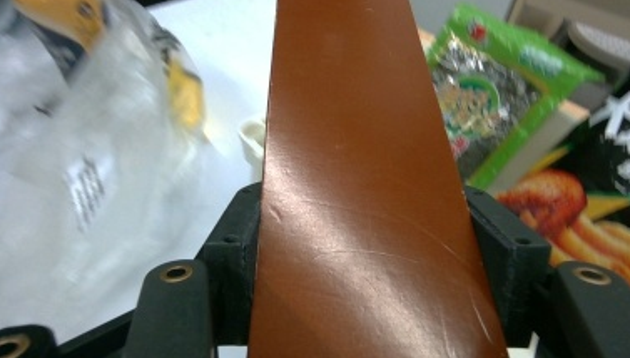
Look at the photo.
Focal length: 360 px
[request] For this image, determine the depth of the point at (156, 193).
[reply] Roughly 0.239 m from the viewpoint.
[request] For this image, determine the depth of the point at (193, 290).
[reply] Roughly 0.062 m from the viewpoint.
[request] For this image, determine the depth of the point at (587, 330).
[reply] Roughly 0.051 m from the viewpoint.
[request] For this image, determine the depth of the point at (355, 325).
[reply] Roughly 0.070 m from the viewpoint.
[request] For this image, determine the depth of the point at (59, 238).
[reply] Roughly 0.192 m from the viewpoint.
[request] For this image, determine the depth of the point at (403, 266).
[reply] Roughly 0.077 m from the viewpoint.
